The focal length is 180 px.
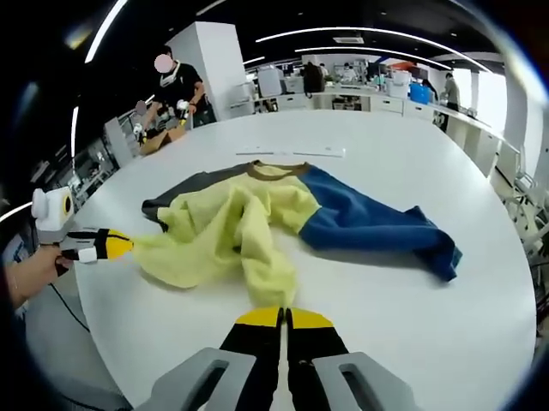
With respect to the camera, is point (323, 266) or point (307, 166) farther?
point (307, 166)

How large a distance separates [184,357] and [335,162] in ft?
1.345

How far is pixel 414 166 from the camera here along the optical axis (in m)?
0.307

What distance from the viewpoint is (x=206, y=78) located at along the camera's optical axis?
6.018 ft

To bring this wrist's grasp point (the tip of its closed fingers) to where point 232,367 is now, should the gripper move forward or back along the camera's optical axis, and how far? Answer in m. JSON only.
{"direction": "back", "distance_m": 0.079}

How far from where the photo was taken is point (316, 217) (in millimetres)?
227

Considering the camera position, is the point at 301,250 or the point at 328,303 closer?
the point at 328,303

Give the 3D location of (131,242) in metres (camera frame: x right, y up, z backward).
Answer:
(-0.228, -0.031, -0.206)

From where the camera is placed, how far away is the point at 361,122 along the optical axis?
0.575m

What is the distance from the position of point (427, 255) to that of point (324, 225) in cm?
13.5

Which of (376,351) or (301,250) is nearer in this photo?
(376,351)

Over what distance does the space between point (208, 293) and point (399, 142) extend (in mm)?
568

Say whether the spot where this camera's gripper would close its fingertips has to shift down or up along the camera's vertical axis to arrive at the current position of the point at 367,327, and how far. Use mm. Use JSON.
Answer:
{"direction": "down", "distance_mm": 41}

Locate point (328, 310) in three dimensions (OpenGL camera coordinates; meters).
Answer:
(0.044, -0.083, -0.154)

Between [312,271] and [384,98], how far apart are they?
2.202 meters

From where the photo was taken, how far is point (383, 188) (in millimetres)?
269

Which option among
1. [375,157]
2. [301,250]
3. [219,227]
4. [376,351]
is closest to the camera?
[376,351]

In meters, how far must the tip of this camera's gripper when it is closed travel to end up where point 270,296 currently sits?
0.019

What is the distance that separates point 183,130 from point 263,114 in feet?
2.052

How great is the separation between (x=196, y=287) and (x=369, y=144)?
489 mm

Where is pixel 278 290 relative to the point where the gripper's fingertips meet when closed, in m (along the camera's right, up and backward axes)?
(-0.014, 0.005, -0.001)

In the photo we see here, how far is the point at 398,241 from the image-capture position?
169mm

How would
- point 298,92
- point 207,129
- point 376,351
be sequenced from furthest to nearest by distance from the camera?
point 298,92 > point 207,129 > point 376,351

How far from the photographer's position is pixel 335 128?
528 mm

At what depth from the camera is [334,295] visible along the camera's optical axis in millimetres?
164

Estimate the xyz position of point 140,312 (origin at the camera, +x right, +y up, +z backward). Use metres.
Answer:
(-0.193, -0.124, -0.169)

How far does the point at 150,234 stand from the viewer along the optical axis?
0.288 meters
